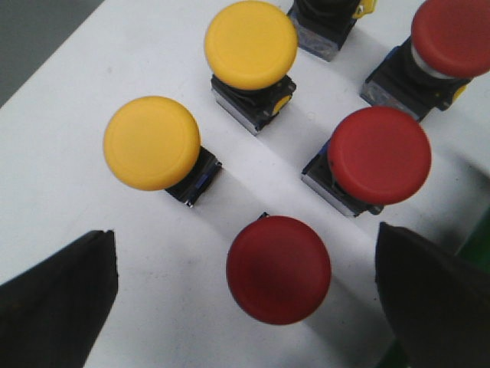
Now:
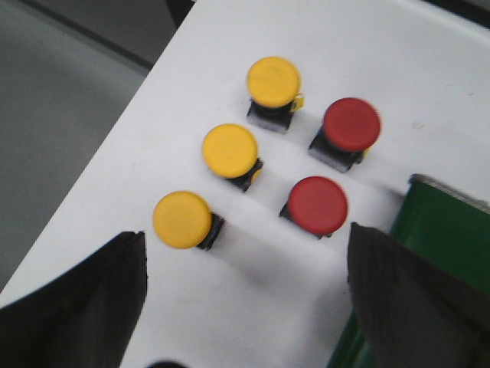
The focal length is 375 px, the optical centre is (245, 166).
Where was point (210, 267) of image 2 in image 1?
[191, 229]
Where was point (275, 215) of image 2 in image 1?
[295, 174]
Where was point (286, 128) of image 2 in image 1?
[338, 48]
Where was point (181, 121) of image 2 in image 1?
[185, 20]
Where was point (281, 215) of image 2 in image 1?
[305, 172]
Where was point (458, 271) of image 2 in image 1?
out of view
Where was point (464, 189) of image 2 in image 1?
out of view
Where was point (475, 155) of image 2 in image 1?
out of view
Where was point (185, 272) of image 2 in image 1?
[154, 231]
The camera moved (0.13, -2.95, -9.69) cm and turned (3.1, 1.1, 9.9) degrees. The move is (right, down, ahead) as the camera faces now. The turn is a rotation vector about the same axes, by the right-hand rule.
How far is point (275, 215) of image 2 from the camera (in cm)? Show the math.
Same point in image 1: (295, 174)
Lens distortion: small
Corrected for the turn = (295, 174) rotated by (-3.1, -1.1, -9.9) degrees = (290, 186)
Shift in y = 186 - 215 = -29 px
Pixels from centre = 186 - 166 = 20 px
Depth = (focal length * move down - pixels from centre * move ahead) / shift = (375 * (-2.95) - 20 * (-9.69)) / (-29) = (-1106.25 - (-193.8)) / (-29) = -912.45 / (-29) = 31.5 cm
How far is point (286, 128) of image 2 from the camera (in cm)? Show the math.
Same point in image 1: (338, 48)
Lens distortion: small
Corrected for the turn = (338, 48) rotated by (-3.1, -1.1, -9.9) degrees = (310, 57)
Shift in y = 57 - 128 = -71 px
Pixels from centre = 57 - 166 = -109 px
Depth = (focal length * move down - pixels from centre * move ahead) / shift = (375 * (-2.95) - (-109) * (-9.69)) / (-71) = (-1106.25 - 1056.21) / (-71) = -2162.46 / (-71) = 30.5 cm
